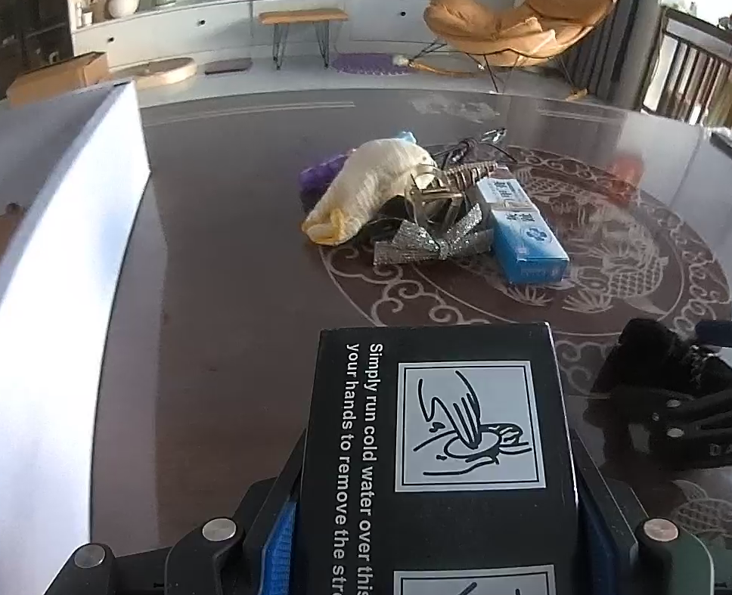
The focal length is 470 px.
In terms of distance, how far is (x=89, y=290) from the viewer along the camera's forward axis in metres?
0.26

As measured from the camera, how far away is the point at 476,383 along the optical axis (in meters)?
0.11

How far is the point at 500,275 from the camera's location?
341 millimetres

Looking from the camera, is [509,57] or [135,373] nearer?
[135,373]

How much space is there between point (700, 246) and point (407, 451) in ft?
1.50

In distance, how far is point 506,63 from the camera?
6.137 ft

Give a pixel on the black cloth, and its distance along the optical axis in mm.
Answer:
[659, 355], 243 mm

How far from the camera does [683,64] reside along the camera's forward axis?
6.256 ft

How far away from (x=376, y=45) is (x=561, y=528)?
2.98 meters

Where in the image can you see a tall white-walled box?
[31,280]

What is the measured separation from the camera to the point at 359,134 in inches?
20.51

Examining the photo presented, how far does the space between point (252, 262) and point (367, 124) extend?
28.5cm

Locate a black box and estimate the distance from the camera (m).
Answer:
(438, 476), 0.094 m

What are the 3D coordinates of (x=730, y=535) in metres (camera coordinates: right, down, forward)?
(0.193, 0.131, 0.171)

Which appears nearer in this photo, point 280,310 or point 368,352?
point 368,352

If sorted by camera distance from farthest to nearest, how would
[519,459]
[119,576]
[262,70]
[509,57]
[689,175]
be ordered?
[262,70]
[509,57]
[689,175]
[519,459]
[119,576]

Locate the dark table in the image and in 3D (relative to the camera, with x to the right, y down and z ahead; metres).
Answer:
[219, 325], at (-0.097, 0.017, 0.297)

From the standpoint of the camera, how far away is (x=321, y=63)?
245.7 cm

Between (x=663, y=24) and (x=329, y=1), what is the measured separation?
1.93 m

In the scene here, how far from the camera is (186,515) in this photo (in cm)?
20.1

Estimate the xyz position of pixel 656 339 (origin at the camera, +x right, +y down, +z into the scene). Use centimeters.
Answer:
(17.6, 2.5, 24.6)
